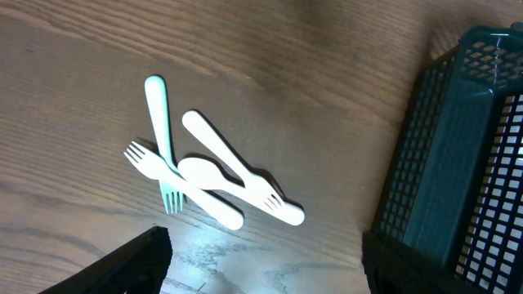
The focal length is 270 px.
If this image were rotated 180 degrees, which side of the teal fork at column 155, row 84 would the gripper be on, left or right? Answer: left
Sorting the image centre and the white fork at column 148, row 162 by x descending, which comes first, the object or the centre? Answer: the centre
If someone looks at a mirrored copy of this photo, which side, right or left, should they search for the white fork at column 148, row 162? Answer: right
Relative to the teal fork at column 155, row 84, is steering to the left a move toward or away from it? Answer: toward
